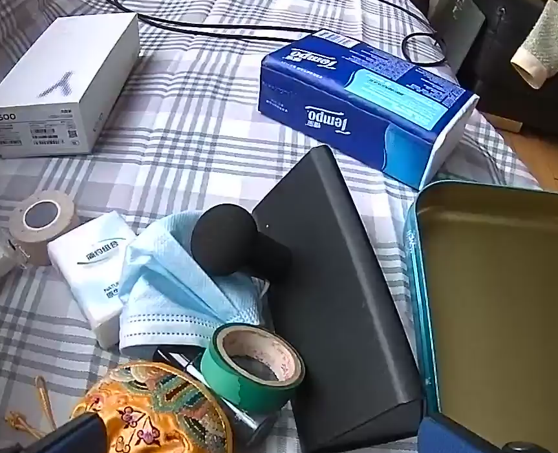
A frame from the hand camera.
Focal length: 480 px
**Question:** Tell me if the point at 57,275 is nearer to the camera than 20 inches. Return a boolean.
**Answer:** True

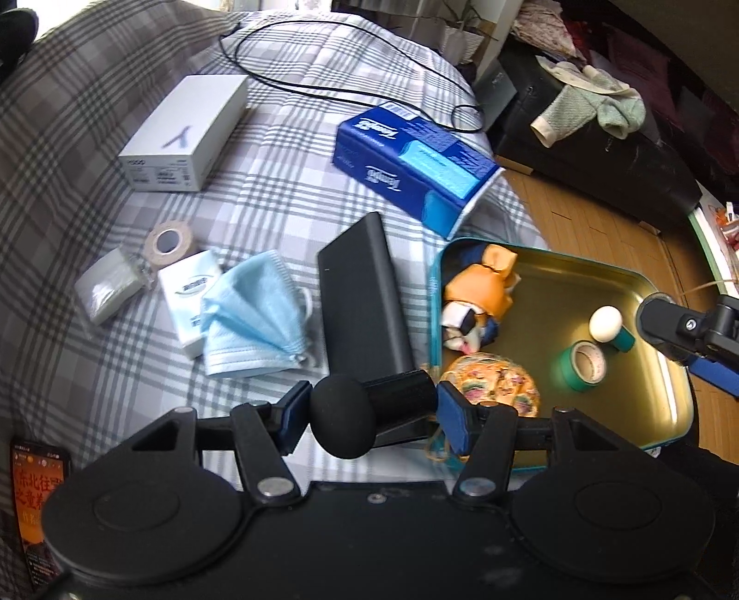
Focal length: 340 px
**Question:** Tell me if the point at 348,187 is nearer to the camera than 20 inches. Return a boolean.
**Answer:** True

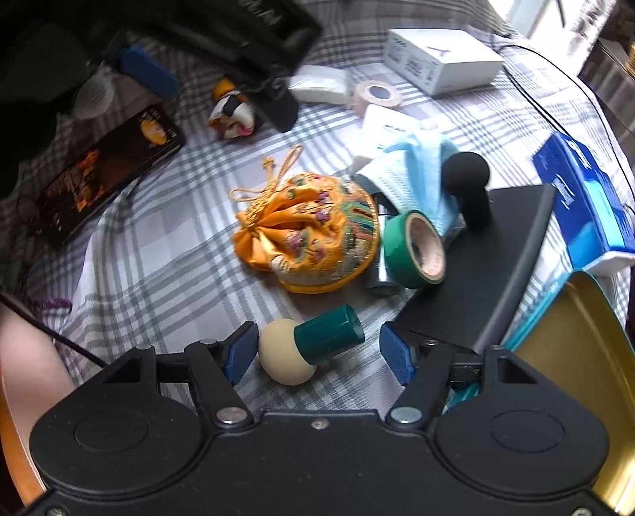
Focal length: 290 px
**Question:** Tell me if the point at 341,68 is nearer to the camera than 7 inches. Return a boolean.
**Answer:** False

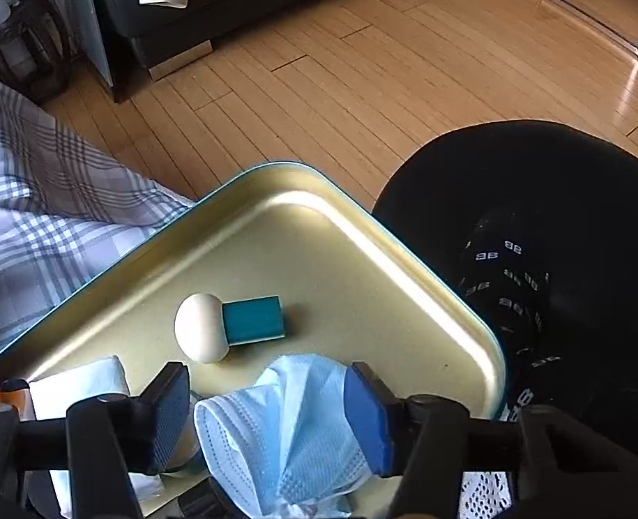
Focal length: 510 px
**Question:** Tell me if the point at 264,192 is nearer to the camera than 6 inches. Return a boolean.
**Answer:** False

